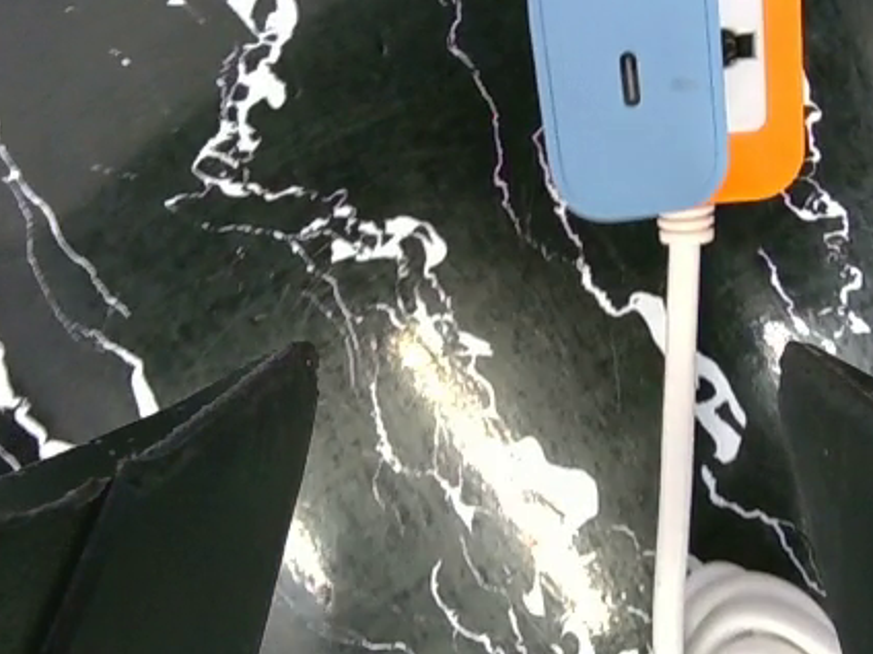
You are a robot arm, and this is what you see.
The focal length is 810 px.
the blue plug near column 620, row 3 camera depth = 11.1 cm
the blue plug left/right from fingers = right by 1.1 cm
